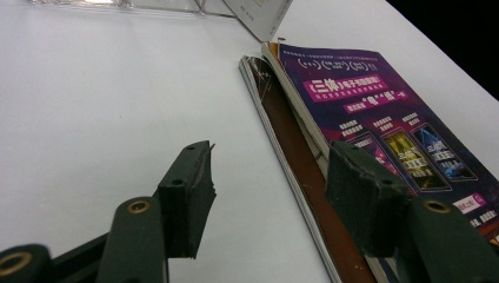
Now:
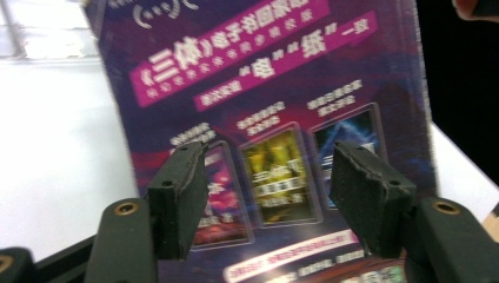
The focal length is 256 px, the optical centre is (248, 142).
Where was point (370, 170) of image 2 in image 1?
on the gripper
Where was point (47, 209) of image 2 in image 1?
[159, 124]
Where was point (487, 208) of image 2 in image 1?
out of view
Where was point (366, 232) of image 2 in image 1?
on the gripper
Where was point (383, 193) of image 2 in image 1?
on the gripper
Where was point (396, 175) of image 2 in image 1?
on the gripper
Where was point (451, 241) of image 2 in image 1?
on the gripper
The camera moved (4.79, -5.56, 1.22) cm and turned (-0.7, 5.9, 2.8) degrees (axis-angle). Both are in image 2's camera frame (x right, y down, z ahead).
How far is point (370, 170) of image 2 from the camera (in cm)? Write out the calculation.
In image 1: it moves with the camera, so can't triangulate
Depth by eye ~ 7.8 cm
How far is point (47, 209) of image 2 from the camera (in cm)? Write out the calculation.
In image 1: (159, 124)
Lens distortion: small
Without the rotation = (159, 124) rotated by (0.7, -5.9, -2.8) degrees = (127, 125)
Disparity in y = 125 - 209 = -84 px
Pixels from centre = 125 - 142 = -17 px
Depth = (focal length * move down - pixels from centre * move ahead) / disparity = (256 * (-5.56) - (-17) * 1.22) / (-84) = (-1423.36 - (-20.74)) / (-84) = -1402.62 / (-84) = 16.7 cm
